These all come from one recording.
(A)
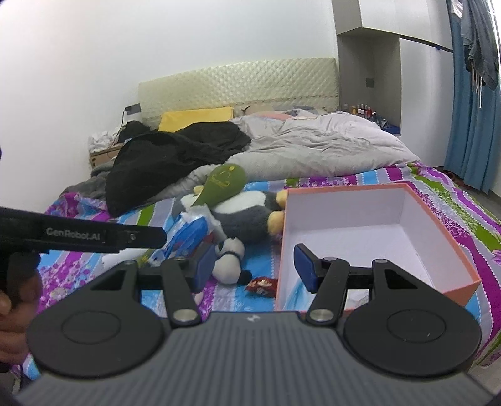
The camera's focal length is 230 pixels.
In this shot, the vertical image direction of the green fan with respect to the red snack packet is up.
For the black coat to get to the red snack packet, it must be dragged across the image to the right.
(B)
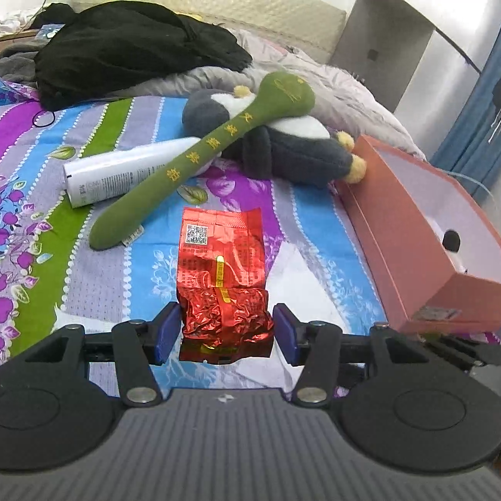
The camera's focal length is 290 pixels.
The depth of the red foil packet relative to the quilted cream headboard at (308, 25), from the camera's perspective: closer.
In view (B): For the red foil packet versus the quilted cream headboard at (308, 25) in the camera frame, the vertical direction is down.
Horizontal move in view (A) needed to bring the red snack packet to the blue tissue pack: left.
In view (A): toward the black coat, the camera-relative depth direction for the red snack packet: farther
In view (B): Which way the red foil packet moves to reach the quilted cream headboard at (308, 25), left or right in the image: right.
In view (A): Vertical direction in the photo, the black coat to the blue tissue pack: down.
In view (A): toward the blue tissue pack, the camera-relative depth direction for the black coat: closer
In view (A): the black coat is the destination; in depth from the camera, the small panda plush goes farther
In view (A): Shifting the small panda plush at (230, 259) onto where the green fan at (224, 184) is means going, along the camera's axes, 2.4 centimetres left, 15.2 centimetres up and 10.3 centimetres forward.
